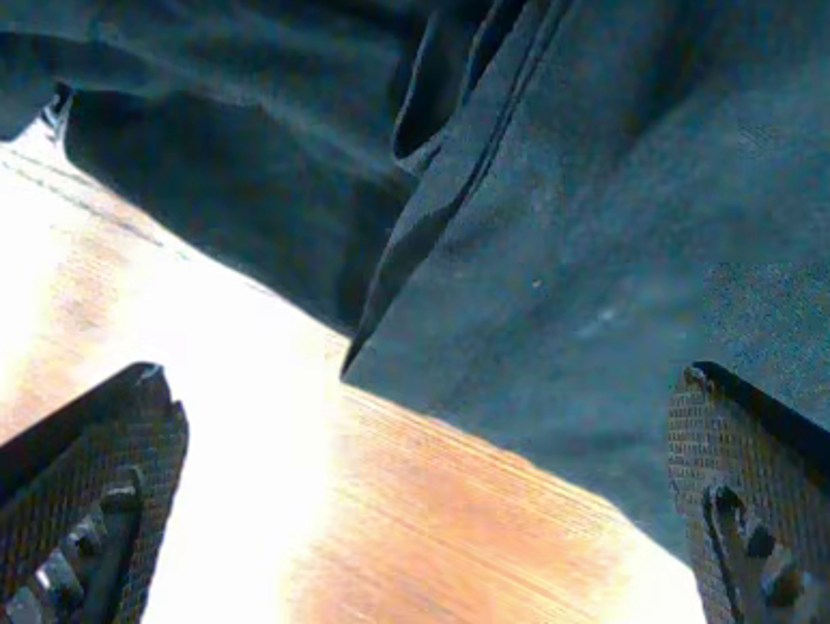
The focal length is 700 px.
How far apart are the fingertips and the black garment at 760,171?
3.0 inches
